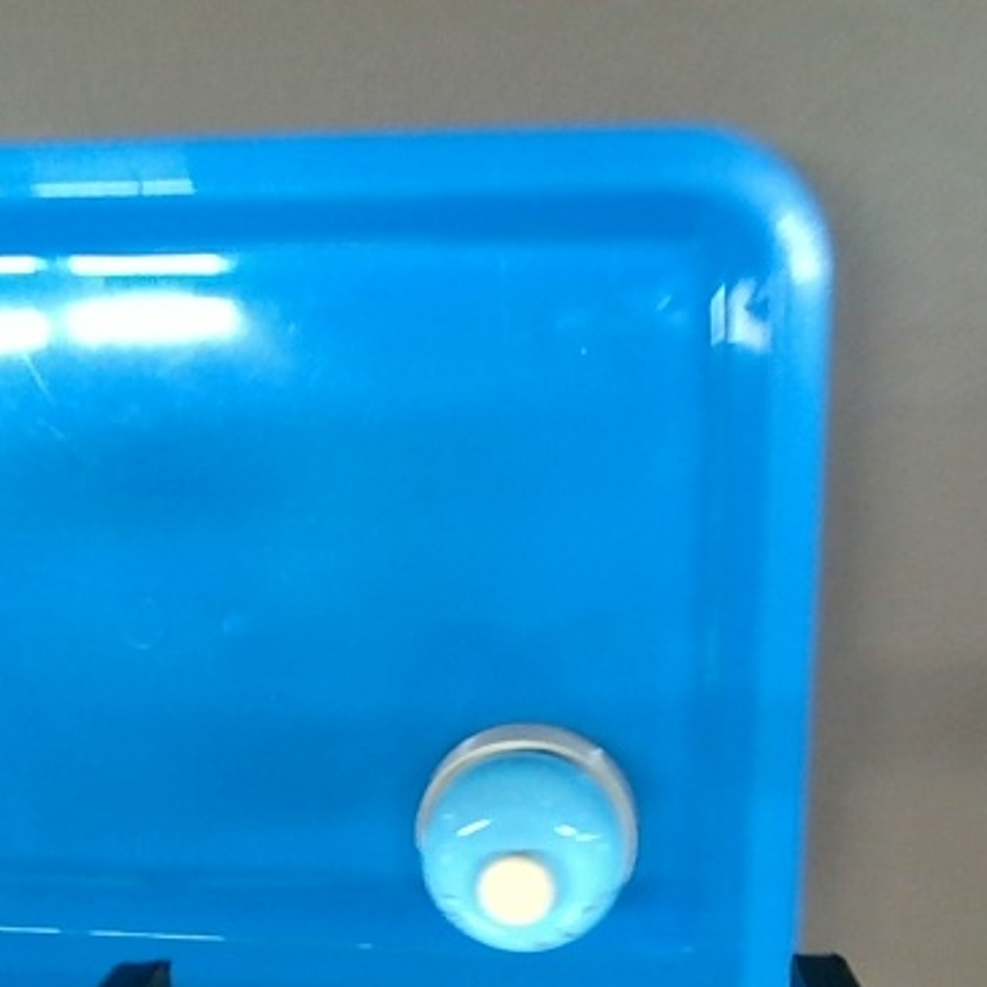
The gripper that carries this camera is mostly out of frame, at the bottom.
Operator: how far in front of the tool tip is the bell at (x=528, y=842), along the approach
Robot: ~12 cm
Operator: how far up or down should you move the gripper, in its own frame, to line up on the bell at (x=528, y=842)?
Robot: down: 2 cm
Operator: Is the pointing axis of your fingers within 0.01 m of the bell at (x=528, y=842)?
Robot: no
